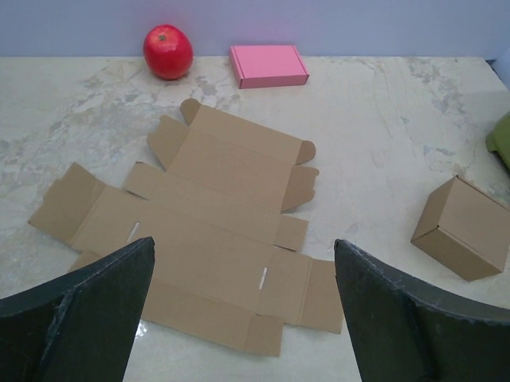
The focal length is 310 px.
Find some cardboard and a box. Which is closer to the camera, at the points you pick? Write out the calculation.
Cardboard: at (227, 288), depth ≈ 38.2 cm
Box: at (463, 230), depth ≈ 42.1 cm
Depths: 38.2 < 42.1
Closer: cardboard
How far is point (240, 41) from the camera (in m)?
0.560
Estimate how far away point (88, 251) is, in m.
0.366
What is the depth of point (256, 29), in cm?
54.6
